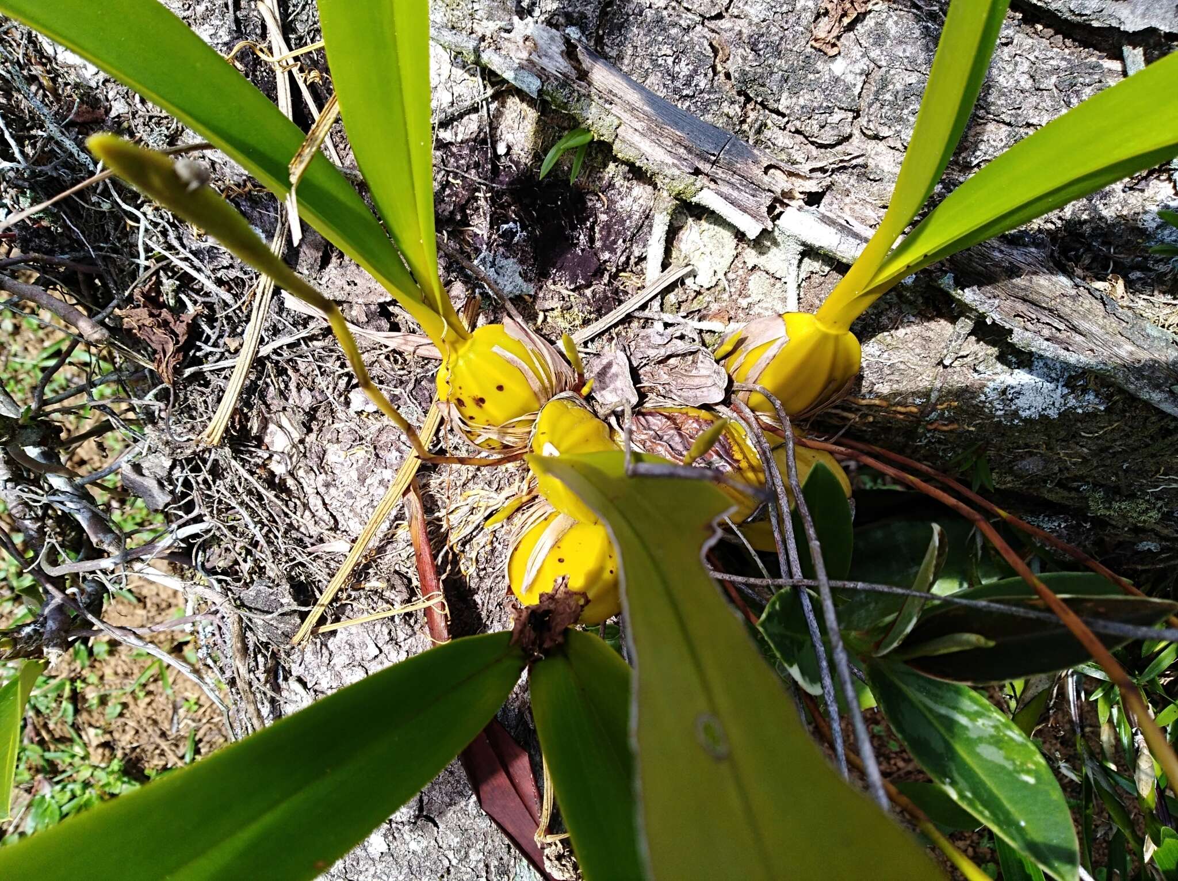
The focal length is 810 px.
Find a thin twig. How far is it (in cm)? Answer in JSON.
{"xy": [792, 565], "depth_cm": 23.8}
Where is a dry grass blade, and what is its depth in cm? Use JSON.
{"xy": [369, 529], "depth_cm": 33.2}
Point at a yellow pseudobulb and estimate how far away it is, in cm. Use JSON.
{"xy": [792, 362], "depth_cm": 28.1}
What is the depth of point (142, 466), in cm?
37.8
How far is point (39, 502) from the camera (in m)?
0.380
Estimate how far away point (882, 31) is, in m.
0.290
